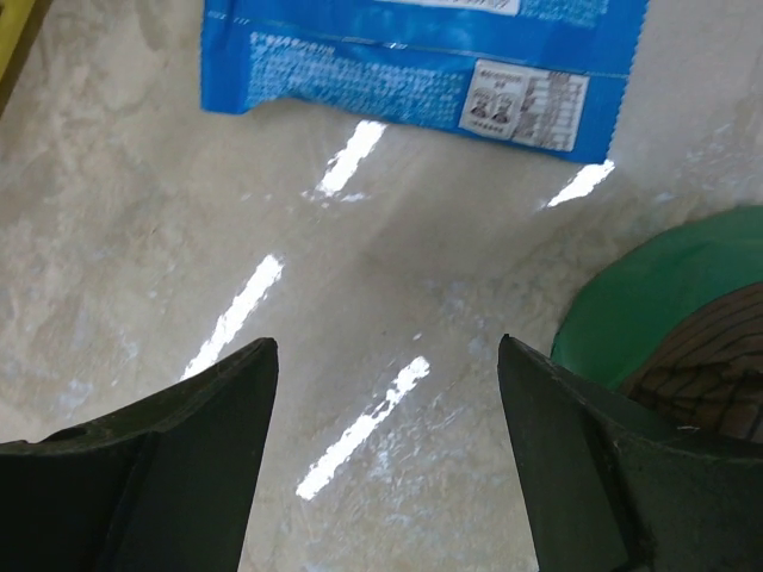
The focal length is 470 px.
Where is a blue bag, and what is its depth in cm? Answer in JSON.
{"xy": [417, 54], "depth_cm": 14.3}
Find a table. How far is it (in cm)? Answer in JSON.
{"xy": [143, 179], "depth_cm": 18.7}
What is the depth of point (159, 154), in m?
0.184
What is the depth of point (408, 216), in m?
0.181
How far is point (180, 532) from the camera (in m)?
0.083
